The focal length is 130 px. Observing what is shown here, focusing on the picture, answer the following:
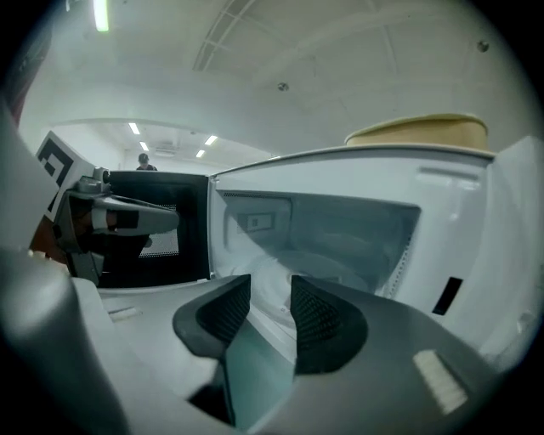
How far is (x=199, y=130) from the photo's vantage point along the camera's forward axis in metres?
2.27

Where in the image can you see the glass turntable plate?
(327,263)

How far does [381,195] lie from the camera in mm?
68

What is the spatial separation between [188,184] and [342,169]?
260mm

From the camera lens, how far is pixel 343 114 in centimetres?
244.5

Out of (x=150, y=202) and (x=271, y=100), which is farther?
(x=271, y=100)

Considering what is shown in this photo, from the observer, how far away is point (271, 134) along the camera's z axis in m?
3.02

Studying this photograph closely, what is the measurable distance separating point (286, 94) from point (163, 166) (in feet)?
15.96

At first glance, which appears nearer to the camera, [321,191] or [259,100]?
[321,191]

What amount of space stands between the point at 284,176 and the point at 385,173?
0.293ft

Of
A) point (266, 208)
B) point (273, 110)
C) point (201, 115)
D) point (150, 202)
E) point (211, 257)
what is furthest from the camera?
point (273, 110)

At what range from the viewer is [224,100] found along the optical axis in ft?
6.88

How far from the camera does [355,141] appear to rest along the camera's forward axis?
0.13 metres

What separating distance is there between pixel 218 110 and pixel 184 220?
306.6cm

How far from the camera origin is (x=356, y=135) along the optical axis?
0.425 ft

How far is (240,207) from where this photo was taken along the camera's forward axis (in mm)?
322

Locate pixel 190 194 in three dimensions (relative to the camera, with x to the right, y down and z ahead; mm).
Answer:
(-158, -39, 235)

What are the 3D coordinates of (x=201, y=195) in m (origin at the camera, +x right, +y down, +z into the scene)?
(-0.138, -0.037, 0.247)
